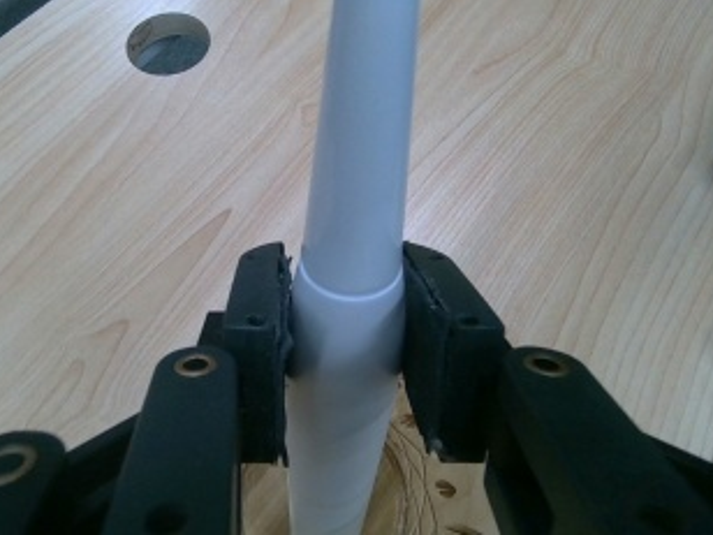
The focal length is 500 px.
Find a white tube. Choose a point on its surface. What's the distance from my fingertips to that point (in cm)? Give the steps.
Where the fingertips would meet: at (332, 290), depth ≈ 11.4 cm
White tube: at (348, 318), depth ≈ 8.9 cm
Ahead = object depth − fingertip depth = 8.9 − 11.4 = -2.5 cm
Right of the fingertips ≈ 0.1 cm
Down from the fingertips ≈ 0.3 cm
Total distance = √(ahead² + right² + down²) = √((-2.5)² + 0.1² + 0.3²) = 2.5 cm
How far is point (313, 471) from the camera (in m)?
0.122
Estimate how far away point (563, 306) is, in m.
0.225
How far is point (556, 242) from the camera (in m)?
0.238
